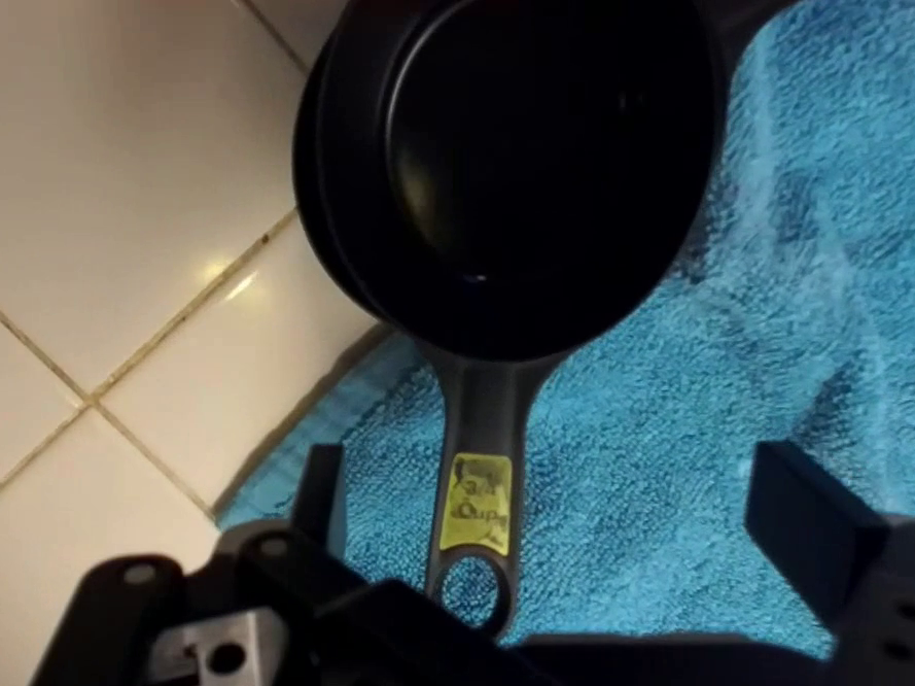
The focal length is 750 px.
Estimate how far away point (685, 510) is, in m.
0.239
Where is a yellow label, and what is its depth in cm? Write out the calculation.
Location: (478, 503)
Endpoints: (473, 546), (483, 454)
Size in pixels = √((483 − 473)² + (546 − 454)²) = 93 px
Actual size ≈ 2.4 cm
Distance from the camera = focal length × actual size / size in pixels = 750 × 2.4 / 93 = 19.4 cm
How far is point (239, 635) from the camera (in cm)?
11.4
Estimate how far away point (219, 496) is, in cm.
23.5
